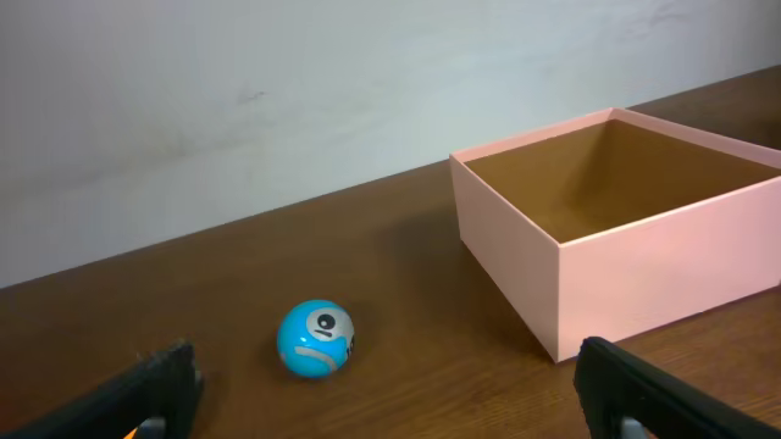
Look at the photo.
### distance left right from fingers to the blue ball in cm? Format: JSON Count right as positive.
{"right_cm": -5.4}

